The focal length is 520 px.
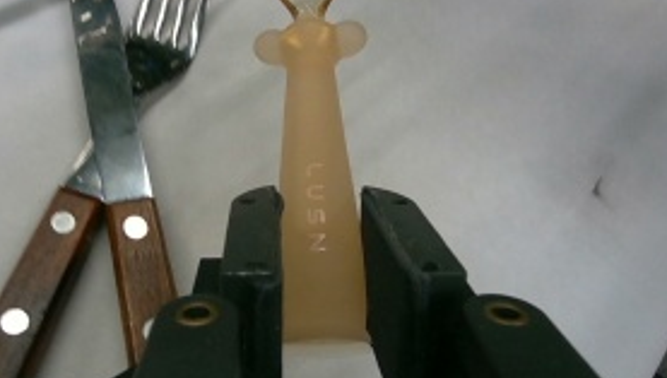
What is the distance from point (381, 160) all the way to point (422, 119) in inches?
1.04

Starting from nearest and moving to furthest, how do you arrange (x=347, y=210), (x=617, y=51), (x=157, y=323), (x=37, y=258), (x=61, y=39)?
(x=157, y=323)
(x=347, y=210)
(x=37, y=258)
(x=61, y=39)
(x=617, y=51)

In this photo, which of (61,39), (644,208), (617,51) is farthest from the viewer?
(617,51)

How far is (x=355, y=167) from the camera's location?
0.175 meters

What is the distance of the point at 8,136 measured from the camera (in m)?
0.143

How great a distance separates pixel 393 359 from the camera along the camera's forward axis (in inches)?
3.00

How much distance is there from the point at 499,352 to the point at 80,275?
109 millimetres

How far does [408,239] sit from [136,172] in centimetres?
9.0

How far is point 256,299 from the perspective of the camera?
0.235 ft

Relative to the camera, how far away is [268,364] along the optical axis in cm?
7.4

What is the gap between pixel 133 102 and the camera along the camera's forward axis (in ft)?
0.498

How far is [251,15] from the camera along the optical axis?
0.637 ft

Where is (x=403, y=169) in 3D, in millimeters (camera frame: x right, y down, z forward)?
(23, -6, 181)

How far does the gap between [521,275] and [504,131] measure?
0.057m

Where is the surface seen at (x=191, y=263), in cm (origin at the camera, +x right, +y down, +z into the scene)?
(-4.0, 2.1, 14.2)

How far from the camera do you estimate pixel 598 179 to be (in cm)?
20.6

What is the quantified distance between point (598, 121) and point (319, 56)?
158 millimetres

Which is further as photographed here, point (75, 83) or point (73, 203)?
point (75, 83)

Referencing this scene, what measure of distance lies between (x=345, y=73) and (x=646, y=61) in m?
0.148

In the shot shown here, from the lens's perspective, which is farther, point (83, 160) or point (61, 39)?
point (61, 39)

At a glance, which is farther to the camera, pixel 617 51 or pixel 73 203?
pixel 617 51

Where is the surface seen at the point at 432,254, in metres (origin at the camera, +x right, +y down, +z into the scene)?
(0.014, 0.010, 0.078)

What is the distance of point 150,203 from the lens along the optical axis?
0.444 ft
